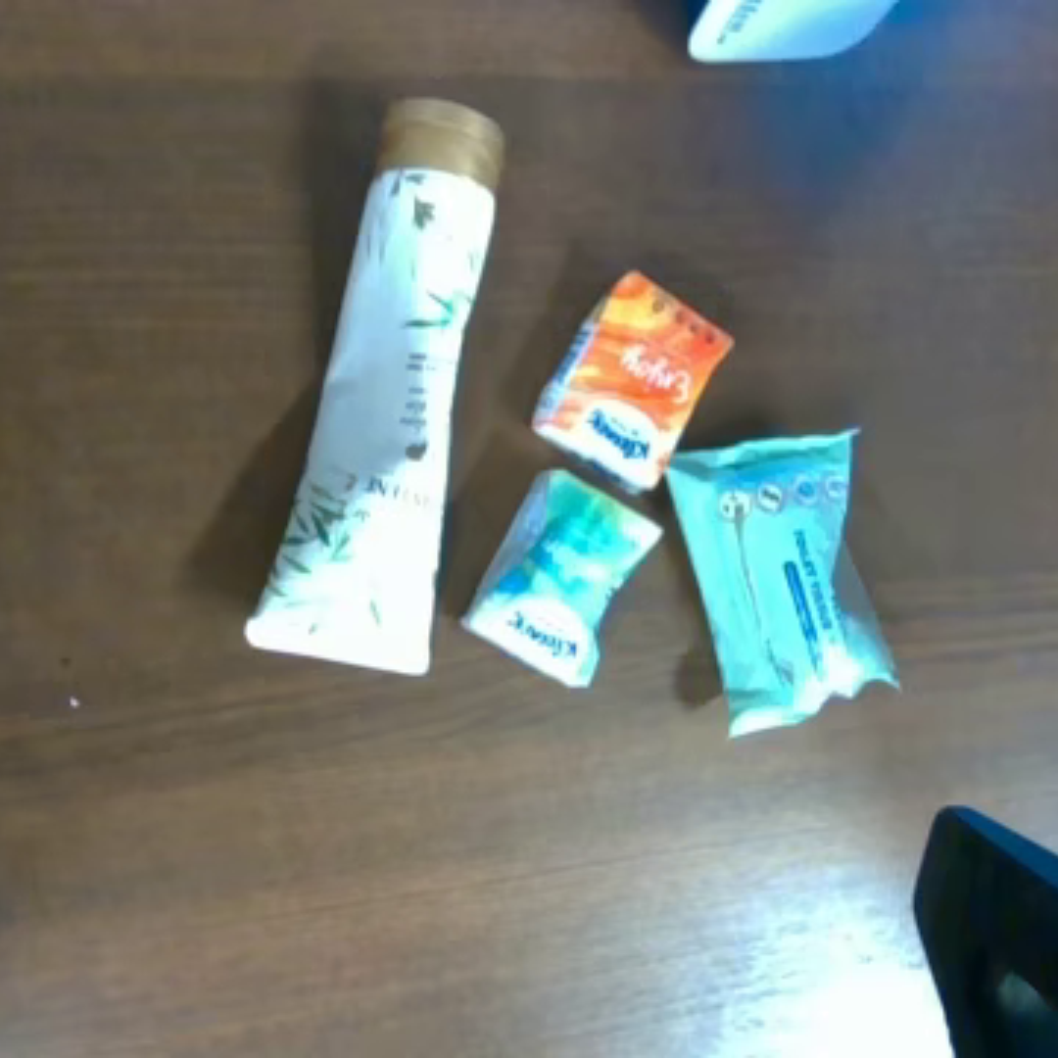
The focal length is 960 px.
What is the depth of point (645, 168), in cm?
41.9
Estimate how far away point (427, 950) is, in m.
0.381
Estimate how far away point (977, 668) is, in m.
0.442
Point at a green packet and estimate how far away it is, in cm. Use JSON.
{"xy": [762, 489], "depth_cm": 38.6}
